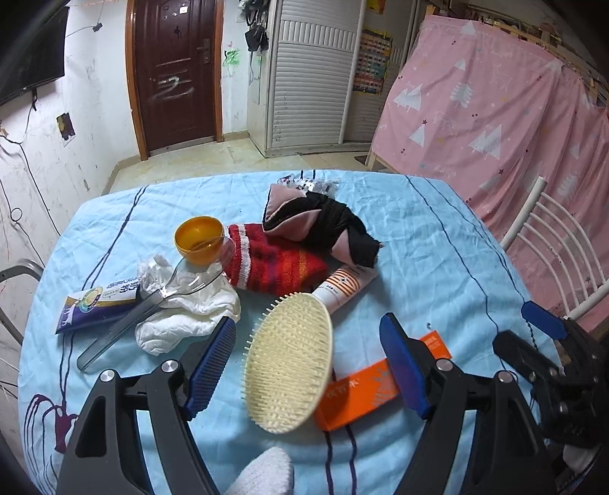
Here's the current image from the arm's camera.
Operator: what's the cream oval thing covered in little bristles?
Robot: It's a hairbrush head.
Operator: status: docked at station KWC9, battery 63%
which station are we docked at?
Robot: Station KWC9
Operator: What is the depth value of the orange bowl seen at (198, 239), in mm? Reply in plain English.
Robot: Its depth is about 175 mm.
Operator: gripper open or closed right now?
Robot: It's open
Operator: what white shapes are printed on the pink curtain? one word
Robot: Trees
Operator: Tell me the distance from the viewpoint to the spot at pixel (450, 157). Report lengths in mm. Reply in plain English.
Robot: Approximately 1084 mm.
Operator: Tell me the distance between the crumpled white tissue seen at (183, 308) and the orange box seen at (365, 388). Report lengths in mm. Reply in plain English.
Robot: About 117 mm.
